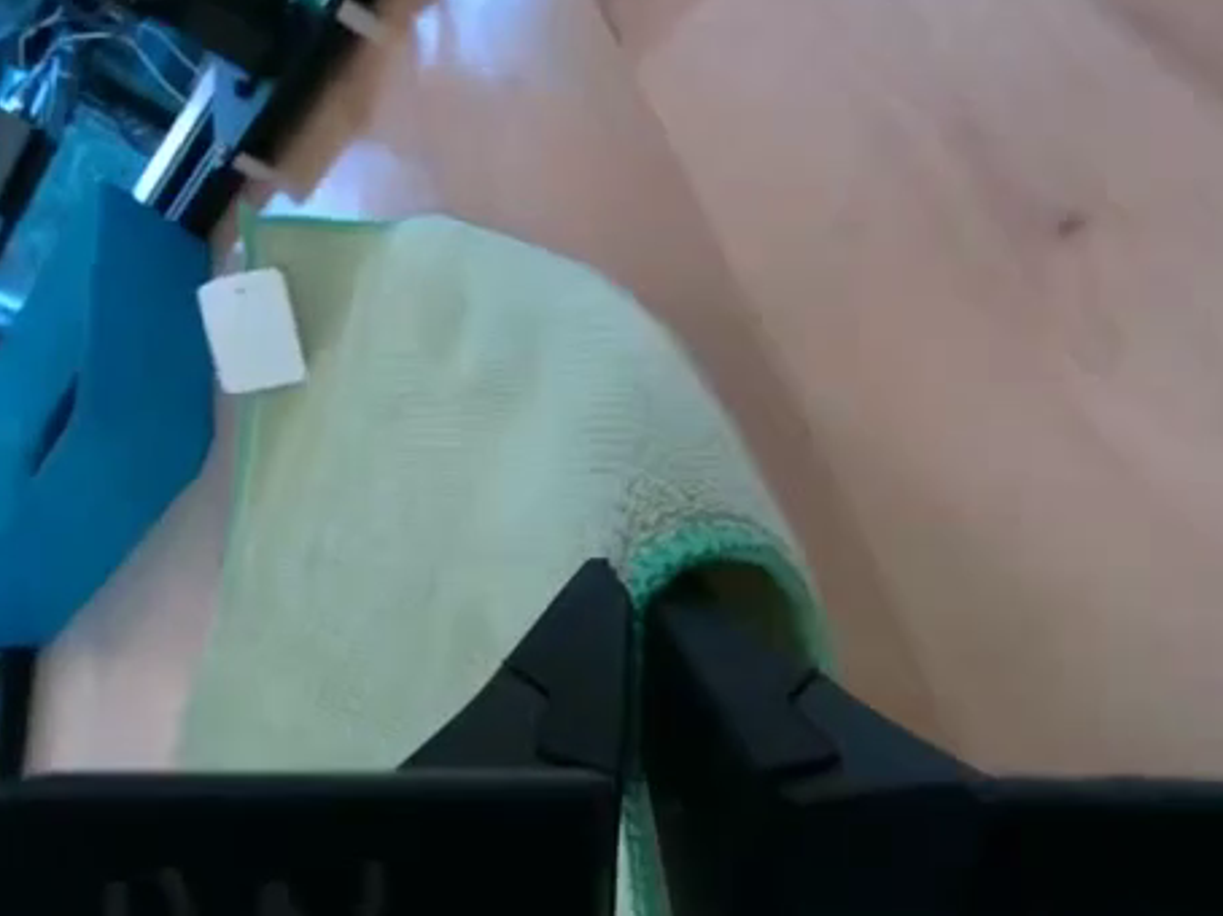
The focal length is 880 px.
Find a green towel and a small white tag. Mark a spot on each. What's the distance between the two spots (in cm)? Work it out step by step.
Green towel: at (502, 443), depth: about 26.8 cm
Small white tag: at (243, 311), depth: about 37.3 cm
Difference across the image: about 13.1 cm
Depth difference = 37.3 - 26.8 = 10.5 cm
Straight-line distance = sqrt(difference across the image^2 + depth difference^2) = sqrt(13.1^2 + 10.5^2) = 16.8 cm
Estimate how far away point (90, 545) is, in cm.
47.2
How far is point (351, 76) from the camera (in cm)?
44.6
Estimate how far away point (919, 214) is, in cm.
19.3
